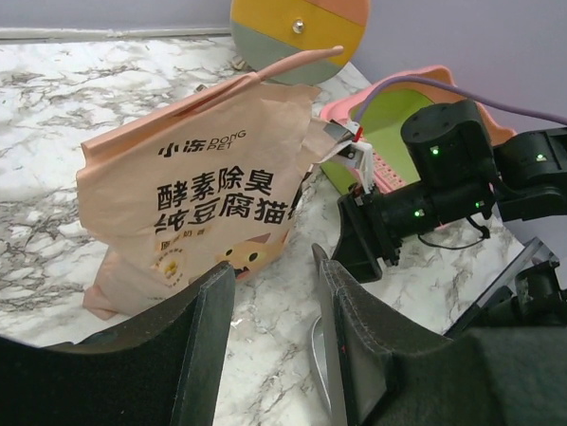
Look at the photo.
The image puts the spot at x=197, y=158 at a depth of 27 cm.
Of the pair the spot at x=124, y=229 and the spot at x=405, y=252, the one farther out is the spot at x=405, y=252.
The real-world distance between the spot at x=492, y=321 and the spot at x=197, y=158 is approximately 53 cm.
The estimated distance from the spot at x=171, y=69 to the spot at x=405, y=252 is 51 cm.
